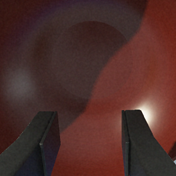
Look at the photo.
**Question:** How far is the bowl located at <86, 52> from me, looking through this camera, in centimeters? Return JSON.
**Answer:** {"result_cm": 21.0}

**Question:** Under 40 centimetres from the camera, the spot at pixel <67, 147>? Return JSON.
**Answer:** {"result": true}

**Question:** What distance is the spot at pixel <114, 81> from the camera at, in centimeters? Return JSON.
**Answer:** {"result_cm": 22.0}

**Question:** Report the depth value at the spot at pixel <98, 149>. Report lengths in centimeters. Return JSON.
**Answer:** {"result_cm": 21.8}

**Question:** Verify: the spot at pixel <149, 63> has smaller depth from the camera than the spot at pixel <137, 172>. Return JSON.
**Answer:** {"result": false}

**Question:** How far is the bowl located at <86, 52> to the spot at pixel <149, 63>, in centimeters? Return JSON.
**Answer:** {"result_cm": 5.9}

